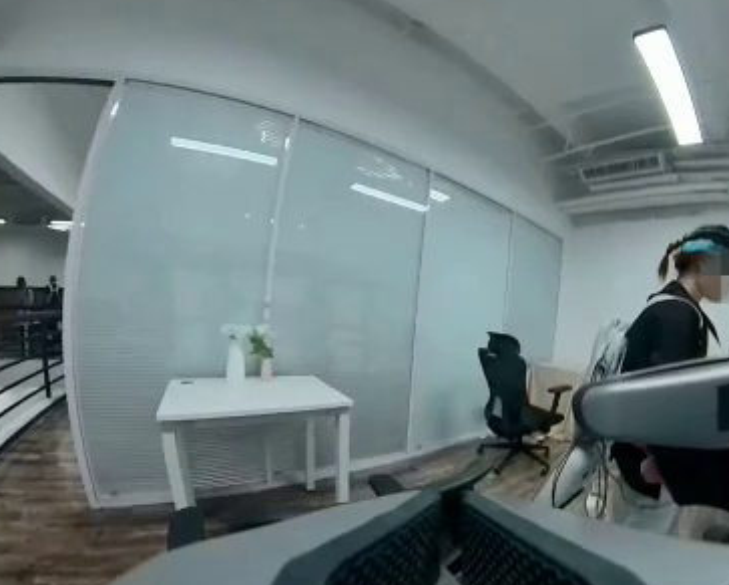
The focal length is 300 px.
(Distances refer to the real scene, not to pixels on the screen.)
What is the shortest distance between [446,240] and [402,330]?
33.27 inches

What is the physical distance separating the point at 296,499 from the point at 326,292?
4.182ft

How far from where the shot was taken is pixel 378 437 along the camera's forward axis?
205.4cm

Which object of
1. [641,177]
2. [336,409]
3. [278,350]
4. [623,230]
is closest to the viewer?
[336,409]

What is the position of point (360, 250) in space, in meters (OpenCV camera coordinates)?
(-0.030, -0.282, 2.089)

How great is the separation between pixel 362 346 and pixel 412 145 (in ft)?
5.159

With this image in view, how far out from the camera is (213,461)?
1.586m

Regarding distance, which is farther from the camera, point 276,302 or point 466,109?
point 466,109

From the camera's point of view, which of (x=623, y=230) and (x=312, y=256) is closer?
(x=312, y=256)

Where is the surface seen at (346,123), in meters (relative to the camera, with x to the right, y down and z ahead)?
(-0.164, -1.155, 2.070)

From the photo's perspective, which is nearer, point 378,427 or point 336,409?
point 336,409

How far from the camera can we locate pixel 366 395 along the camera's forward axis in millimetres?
2038

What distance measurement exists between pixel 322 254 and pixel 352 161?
675 millimetres

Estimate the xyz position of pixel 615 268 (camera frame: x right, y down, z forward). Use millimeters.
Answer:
(2886, -415, 2807)

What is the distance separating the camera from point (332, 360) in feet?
6.389

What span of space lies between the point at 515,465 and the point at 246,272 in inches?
90.47

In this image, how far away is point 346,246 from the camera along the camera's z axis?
204.8cm

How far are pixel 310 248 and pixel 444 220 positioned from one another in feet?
3.711

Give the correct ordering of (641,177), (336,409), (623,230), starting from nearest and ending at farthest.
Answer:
(336,409) → (641,177) → (623,230)

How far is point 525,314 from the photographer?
2.930 m

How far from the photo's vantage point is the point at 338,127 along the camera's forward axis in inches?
79.85

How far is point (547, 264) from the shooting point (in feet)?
10.393

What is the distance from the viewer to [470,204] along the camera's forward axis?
257.5 centimetres
